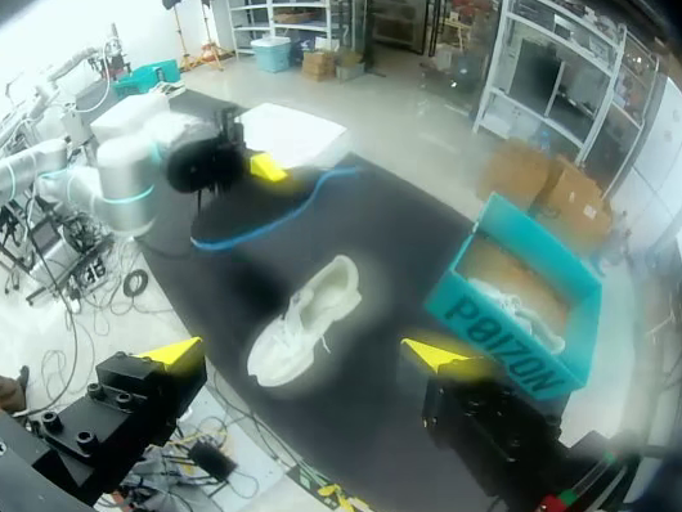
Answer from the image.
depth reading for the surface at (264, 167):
0.27 m
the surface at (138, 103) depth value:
0.89 m
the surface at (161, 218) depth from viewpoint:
0.68 m
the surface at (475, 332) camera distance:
0.49 m
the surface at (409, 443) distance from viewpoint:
0.42 m
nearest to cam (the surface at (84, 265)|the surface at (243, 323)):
the surface at (243, 323)
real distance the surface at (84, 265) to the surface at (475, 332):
2.26 m
